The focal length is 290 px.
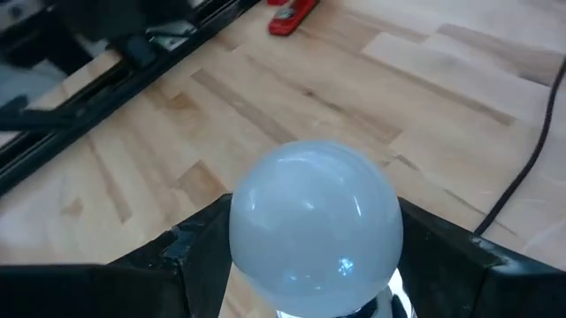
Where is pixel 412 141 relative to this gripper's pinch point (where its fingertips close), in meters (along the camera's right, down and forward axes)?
(0.098, -0.034, 0.137)

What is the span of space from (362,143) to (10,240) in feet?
1.224

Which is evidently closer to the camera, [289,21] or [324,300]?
[324,300]

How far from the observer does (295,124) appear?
28.7 centimetres

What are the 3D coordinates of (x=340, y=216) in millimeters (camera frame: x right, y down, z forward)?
(14, 15, 75)

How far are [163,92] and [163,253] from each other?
0.347 meters

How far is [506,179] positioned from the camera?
21.0 centimetres

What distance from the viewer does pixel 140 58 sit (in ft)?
1.250

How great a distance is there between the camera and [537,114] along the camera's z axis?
0.230 metres

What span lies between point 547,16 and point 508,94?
11.1 centimetres

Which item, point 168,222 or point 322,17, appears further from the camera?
point 322,17

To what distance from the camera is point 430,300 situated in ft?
0.254

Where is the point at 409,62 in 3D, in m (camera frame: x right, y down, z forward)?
(0.126, -0.100, 0.292)

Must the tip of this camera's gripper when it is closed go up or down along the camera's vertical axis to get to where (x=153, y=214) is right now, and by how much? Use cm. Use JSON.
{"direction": "down", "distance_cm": 3.4}

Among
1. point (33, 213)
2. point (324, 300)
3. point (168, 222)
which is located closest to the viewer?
point (324, 300)

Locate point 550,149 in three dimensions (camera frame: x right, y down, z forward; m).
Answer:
(0.198, -0.007, 0.213)

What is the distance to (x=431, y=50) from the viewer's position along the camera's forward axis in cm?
29.4

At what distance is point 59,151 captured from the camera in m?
0.353

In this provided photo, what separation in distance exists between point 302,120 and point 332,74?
6.6cm

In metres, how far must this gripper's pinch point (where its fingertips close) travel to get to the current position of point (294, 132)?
0.179

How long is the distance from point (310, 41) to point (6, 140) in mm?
403

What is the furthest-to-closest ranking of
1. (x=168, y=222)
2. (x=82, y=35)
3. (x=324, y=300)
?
(x=168, y=222) > (x=82, y=35) > (x=324, y=300)

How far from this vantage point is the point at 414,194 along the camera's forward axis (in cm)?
22.2

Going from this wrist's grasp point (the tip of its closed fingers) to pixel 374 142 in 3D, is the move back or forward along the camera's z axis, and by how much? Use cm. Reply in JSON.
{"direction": "forward", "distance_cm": 14.6}

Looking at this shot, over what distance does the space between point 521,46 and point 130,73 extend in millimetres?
448

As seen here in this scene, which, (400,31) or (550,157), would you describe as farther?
(400,31)

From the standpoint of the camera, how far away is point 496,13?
298mm
